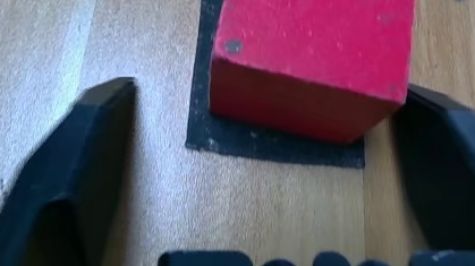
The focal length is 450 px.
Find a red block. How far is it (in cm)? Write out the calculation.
Location: (312, 48)
Edges: (223, 7), (409, 50)
Size in the image = √((409 − 223)² + (50 − 7)²) = 191 px
Real size ≈ 4.4 cm
Distance from the camera = focal length × real size / size in the image = 450 × 4.4 / 191 = 10.4 cm
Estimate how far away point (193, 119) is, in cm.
12.7
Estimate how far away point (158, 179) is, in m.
0.120
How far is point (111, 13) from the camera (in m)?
0.138
